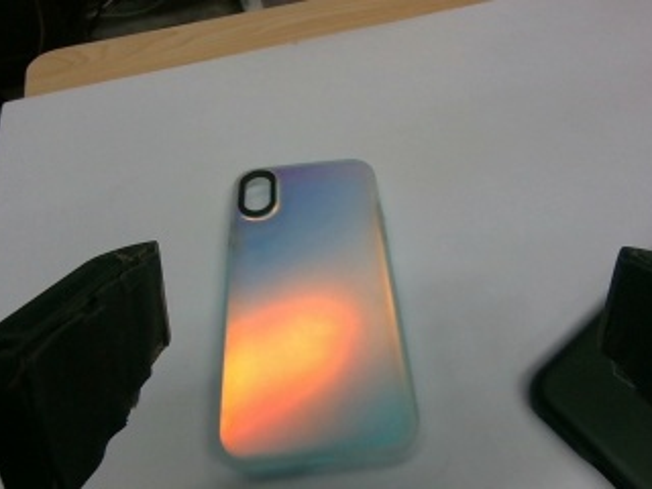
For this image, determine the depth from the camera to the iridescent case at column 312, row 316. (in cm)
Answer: 18.8 centimetres.
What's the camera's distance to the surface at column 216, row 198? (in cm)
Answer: 23.9 centimetres.
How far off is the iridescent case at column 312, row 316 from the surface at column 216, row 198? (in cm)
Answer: 9.2 centimetres.
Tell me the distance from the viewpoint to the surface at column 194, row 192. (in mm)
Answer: 242 millimetres.
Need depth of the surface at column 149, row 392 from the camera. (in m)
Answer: 0.180 metres.
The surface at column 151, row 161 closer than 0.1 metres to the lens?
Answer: No.
